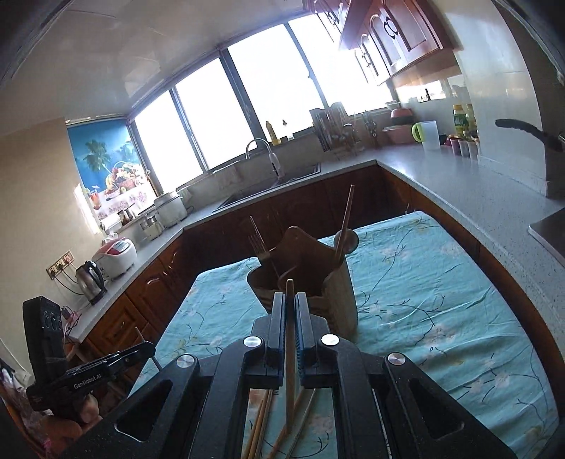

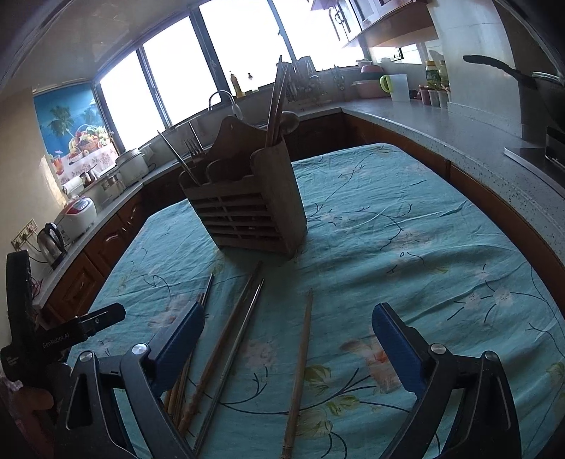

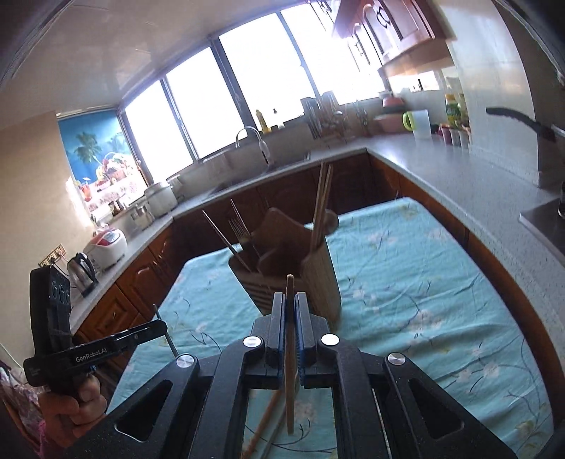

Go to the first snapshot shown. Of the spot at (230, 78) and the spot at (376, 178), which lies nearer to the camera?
The spot at (376, 178) is closest.
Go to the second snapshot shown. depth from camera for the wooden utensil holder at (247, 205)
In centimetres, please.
Approximately 25.3 cm.
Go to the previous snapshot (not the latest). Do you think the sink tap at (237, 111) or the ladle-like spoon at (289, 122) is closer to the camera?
The ladle-like spoon is nearer.
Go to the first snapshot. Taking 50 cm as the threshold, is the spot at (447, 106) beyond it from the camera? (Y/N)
Y
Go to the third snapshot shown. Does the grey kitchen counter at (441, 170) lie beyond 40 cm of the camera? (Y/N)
Y
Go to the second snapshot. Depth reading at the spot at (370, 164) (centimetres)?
The camera is 43.1 cm from the spot at (370, 164).
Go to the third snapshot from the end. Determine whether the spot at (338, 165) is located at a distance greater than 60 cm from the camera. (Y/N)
Y
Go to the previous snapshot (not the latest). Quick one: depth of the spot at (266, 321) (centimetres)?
Roughly 21.4 cm from the viewpoint.
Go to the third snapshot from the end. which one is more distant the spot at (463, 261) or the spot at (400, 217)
The spot at (400, 217).
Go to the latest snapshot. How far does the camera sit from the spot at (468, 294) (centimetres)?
Approximately 24.9 cm.
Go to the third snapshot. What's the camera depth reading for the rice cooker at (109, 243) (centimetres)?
100.3 cm.
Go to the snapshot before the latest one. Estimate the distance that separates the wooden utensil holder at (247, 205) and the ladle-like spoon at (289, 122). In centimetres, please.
About 11.4 cm apart.
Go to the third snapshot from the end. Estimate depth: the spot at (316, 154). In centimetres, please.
Depth: 163.7 cm.
